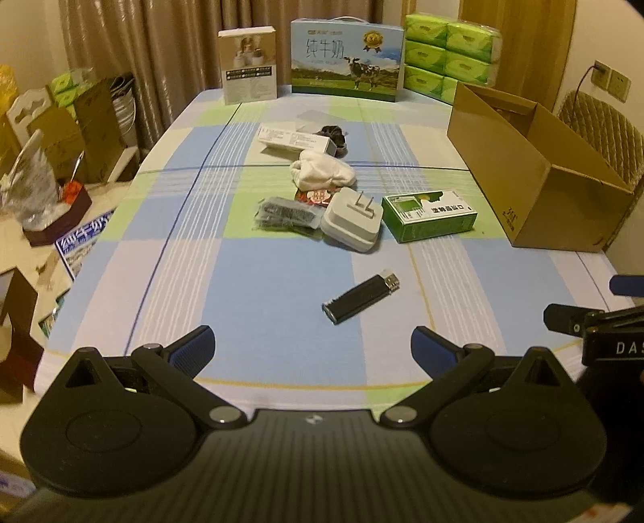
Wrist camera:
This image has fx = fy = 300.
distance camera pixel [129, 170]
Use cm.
Estimated at 119.3 cm.
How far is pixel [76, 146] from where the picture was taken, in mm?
Roughly 808 mm.
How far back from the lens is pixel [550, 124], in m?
Roughly 0.435 m from the viewpoint.
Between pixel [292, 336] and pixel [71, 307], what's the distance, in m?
About 0.264 m, straight-line.
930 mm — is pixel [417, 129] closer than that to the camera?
Yes.
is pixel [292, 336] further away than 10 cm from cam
Yes.
